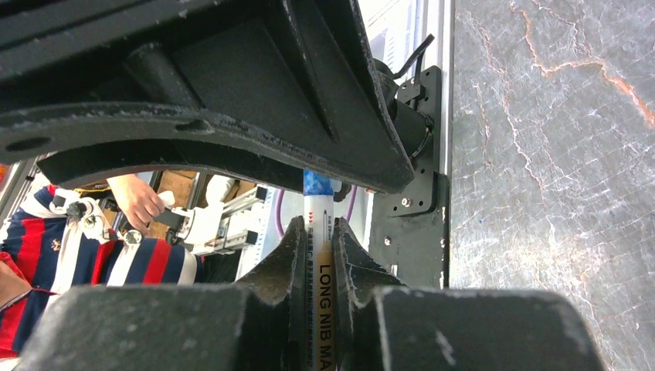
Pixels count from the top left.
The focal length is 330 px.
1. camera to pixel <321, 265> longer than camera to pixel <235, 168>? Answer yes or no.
No
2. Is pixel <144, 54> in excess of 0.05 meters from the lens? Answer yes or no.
Yes
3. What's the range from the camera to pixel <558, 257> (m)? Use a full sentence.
In camera coordinates, pixel <558, 257> has a depth of 0.256 meters.
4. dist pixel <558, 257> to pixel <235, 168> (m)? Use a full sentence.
The real-world distance between pixel <558, 257> and pixel <235, 168> is approximately 0.255 meters.
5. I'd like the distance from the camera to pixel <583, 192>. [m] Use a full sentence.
In camera coordinates, pixel <583, 192> has a depth of 0.255 meters.
